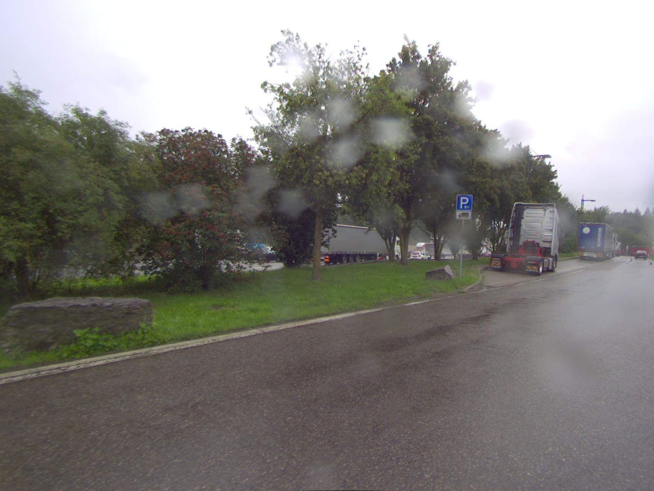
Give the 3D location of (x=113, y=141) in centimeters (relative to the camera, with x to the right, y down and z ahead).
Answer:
(-481, -224, 932)

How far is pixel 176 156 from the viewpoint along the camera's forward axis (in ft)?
35.7

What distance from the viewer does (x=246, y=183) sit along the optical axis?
12.5 m

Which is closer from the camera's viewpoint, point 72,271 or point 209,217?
point 72,271

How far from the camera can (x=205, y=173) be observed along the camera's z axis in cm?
1133

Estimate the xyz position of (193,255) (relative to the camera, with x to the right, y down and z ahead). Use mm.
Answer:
(-3360, 236, 10385)

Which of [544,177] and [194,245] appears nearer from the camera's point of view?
[194,245]

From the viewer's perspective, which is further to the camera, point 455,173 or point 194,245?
point 455,173

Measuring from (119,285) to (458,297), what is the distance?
888 centimetres

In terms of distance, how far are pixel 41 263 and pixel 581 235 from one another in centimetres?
4977

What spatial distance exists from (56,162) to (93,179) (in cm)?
66

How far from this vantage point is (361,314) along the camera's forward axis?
25.4ft

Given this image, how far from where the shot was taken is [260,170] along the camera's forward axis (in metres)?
12.5

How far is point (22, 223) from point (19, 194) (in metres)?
0.75

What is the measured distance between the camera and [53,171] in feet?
28.4

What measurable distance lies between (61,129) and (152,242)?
128 inches

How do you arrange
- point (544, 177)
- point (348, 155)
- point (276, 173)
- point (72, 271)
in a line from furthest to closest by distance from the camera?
1. point (544, 177)
2. point (276, 173)
3. point (348, 155)
4. point (72, 271)

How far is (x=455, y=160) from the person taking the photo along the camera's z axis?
18.2m

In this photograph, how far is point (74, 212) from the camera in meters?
7.97

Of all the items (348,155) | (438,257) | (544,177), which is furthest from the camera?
(544,177)

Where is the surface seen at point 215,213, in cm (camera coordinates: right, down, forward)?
(-268, -73, 987)

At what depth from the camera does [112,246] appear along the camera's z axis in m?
8.84

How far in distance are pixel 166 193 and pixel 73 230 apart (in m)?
2.85
